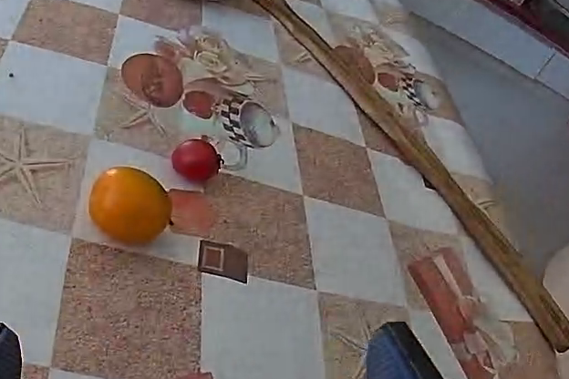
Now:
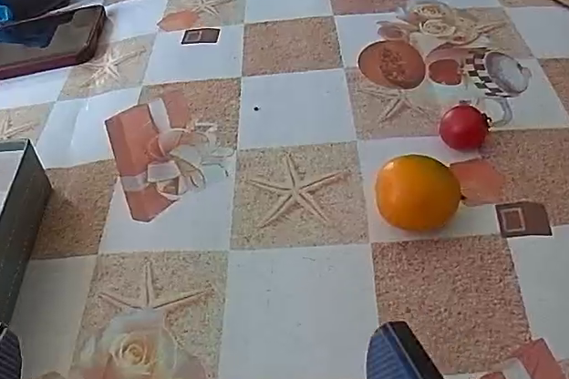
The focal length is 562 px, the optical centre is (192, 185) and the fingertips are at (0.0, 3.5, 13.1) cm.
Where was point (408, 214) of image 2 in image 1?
[114, 221]
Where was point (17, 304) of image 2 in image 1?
out of view
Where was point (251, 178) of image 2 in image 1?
out of view
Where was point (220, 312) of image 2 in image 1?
out of view
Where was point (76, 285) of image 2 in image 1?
out of view
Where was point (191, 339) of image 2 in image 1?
out of view
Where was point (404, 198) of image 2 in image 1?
[116, 205]
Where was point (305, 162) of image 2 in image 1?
[37, 141]
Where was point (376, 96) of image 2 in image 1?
[126, 102]
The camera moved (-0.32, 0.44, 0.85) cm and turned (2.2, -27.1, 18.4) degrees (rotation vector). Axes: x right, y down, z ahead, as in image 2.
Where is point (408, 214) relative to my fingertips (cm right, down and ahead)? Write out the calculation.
Same point in image 1: (114, 221)
Lens distortion: too large to triangulate
Depth: about 22.0 cm
Right of the camera: about 8.9 cm
Down from the camera: about 1.2 cm
Offset = (right, down, depth) - fingertips = (8.9, 1.2, 22.0) - (0.0, 3.5, 13.1) = (8.9, -2.3, 8.9) cm
Is that point where the fingertips would close? no
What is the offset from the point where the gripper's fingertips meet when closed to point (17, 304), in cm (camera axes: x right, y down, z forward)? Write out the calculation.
Same point in image 1: out of view, so can't triangulate
Depth: about 25.5 cm
Right of the camera: about -8.3 cm
Down from the camera: about 5.7 cm
Offset = (right, down, depth) - fingertips = (-8.3, 5.7, 25.5) - (0.0, 3.5, 13.1) = (-8.3, 2.2, 12.4) cm
Is that point where the fingertips would close? no
